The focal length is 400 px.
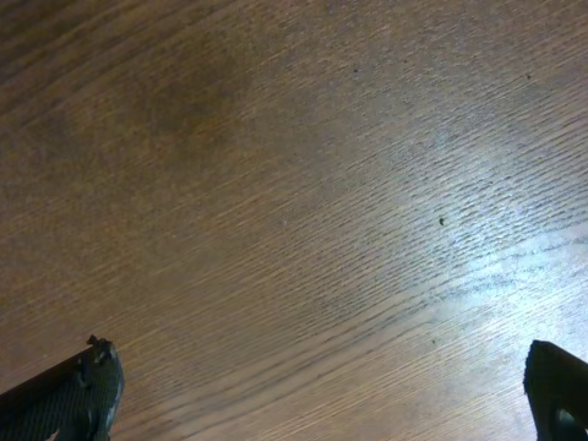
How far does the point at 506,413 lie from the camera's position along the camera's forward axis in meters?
0.233

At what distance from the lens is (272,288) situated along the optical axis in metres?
0.184

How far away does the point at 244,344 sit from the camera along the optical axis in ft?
0.637

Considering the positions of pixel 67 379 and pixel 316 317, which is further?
pixel 316 317

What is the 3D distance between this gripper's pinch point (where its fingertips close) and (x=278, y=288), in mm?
91

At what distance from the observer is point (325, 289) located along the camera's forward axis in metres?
0.187

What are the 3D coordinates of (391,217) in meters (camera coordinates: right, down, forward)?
(0.044, -0.001, 0.177)

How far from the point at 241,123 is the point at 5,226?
4.01 inches

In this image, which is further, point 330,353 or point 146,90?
point 330,353

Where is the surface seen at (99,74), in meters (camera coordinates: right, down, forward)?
(-0.069, -0.052, 0.144)

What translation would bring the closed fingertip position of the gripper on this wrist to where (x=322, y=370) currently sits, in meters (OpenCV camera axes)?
(0.011, 0.043, 0.111)

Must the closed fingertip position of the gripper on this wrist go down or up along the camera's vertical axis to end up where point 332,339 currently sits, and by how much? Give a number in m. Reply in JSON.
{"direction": "down", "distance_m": 0.025}

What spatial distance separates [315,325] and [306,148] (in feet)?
0.285

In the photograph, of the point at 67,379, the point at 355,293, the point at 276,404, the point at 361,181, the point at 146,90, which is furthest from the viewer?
the point at 276,404

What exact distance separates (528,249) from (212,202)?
0.504 feet

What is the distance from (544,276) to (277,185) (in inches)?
5.77

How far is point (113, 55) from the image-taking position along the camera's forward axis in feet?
0.467

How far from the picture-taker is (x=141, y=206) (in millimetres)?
164

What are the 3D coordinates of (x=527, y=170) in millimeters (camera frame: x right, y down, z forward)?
(107, -23, 175)

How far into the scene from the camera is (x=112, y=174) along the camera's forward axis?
158 millimetres

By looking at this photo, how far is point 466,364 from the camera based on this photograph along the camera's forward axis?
8.45 inches

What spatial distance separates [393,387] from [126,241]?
15.7 cm

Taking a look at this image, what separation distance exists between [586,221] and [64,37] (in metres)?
0.238

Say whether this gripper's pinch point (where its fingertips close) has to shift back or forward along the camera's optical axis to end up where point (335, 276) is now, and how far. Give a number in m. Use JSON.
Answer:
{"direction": "forward", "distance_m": 0.091}

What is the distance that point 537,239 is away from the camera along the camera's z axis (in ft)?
0.621

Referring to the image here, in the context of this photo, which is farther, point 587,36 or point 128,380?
point 128,380

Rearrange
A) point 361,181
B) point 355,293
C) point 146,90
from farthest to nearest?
point 355,293 → point 361,181 → point 146,90
